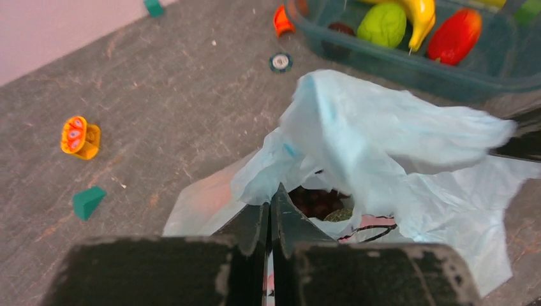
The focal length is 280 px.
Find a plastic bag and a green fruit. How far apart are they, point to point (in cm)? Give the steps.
Plastic bag: pixel (357, 125), depth: about 12.9 cm
Green fruit: pixel (382, 28), depth: about 38.8 cm
Gap in the image plane: about 20.1 cm
Depth gap = 38.8 - 12.9 = 25.9 cm
Straight-line distance = sqrt(gap in the image plane^2 + depth gap^2) = sqrt(20.1^2 + 25.9^2) = 32.8 cm
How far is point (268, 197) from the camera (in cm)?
12.1
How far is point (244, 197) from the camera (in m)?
0.12
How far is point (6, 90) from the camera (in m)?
0.52
